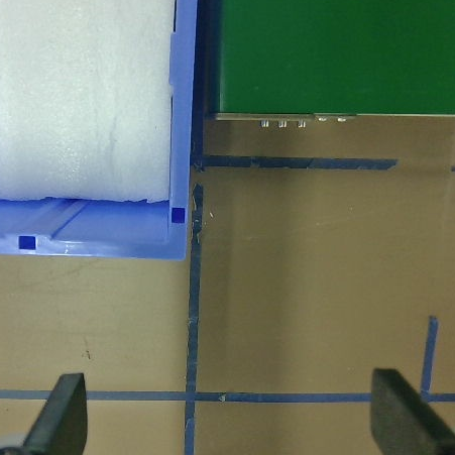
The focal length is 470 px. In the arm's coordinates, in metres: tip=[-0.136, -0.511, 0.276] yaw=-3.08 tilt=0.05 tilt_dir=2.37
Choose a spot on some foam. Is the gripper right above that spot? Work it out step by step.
Foam: at (68, 46)
Where the gripper would land: (193, 230)
Gap right in the picture ≈ -0.099 m
Gap up in the picture ≈ 0.160 m
Picture right, in the arm's axes = (cos(yaw), sin(yaw)) = (cos(-3.08), sin(-3.08)) = (-0.998, -0.062)
Picture up, in the arm's axes = (-sin(yaw), cos(yaw)) = (0.062, -0.998)
Move = gap right × picture right + gap up × picture up = -0.099 × (-0.998, -0.062) + 0.160 × (0.062, -0.998) = (0.109, -0.154) m
Goal = tip + move = (-0.136, -0.511) + (0.109, -0.154) = (-0.027, -0.665) m
Distance to move = √(0.109² + (-0.154)²) = 0.189 m
Lined up (within 0.02 m)? 0.189 ≥ 0.02, so no
